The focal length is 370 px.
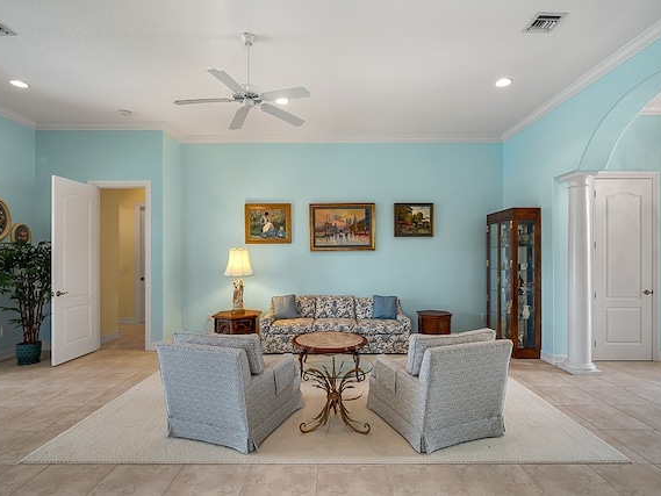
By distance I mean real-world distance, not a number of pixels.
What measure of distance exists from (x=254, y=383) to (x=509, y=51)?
3.77 m

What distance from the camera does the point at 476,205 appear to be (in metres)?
6.12

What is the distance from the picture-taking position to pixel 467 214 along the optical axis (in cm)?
612

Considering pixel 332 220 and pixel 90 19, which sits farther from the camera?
pixel 332 220

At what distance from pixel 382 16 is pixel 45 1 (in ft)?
8.55

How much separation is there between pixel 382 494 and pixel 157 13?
3843mm

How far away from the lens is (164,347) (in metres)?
2.76

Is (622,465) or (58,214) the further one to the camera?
(58,214)

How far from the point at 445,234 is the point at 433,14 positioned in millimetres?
3750

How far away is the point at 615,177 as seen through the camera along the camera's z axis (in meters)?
4.98

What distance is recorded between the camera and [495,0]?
2757 mm

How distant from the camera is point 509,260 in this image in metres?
5.15

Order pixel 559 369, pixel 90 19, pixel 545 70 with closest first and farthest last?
pixel 90 19, pixel 545 70, pixel 559 369

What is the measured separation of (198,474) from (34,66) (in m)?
4.29

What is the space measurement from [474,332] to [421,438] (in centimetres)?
91

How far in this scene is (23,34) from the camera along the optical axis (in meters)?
3.28

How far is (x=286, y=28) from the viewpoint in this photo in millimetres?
3118

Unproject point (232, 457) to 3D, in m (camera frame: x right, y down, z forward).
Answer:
(-0.70, 1.50, 2.65)

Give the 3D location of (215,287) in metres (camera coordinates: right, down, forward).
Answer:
(-1.89, 0.65, 6.09)

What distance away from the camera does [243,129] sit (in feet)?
19.0

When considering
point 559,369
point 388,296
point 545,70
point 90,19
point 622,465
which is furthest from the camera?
point 388,296

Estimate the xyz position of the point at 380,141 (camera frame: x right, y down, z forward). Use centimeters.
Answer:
(84, -178, 608)
